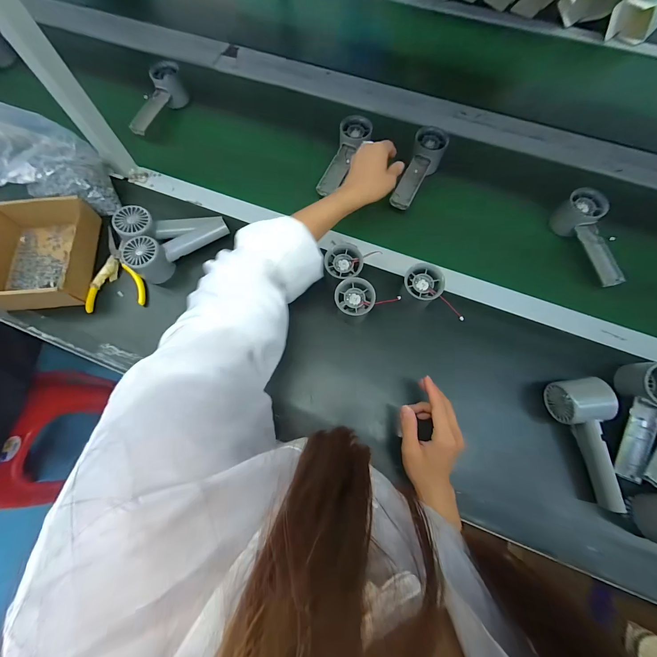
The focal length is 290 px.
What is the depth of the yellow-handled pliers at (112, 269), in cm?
48.2
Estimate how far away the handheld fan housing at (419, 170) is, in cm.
52.0
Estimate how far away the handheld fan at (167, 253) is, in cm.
47.2
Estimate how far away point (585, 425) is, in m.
0.35
